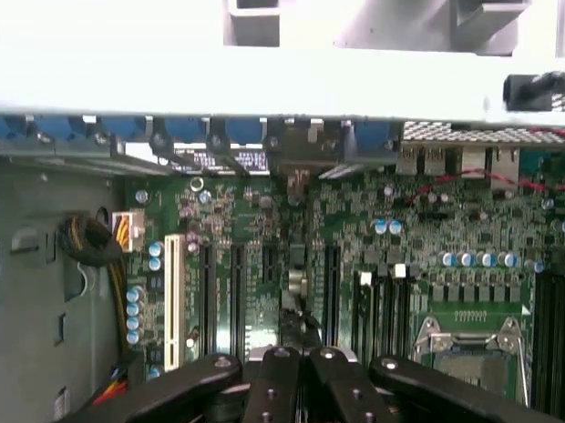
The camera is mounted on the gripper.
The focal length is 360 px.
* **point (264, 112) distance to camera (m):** 0.086
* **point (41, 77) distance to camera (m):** 0.084
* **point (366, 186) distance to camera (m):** 0.238
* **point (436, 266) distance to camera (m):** 0.240
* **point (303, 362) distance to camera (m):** 0.114
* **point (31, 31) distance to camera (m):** 0.252
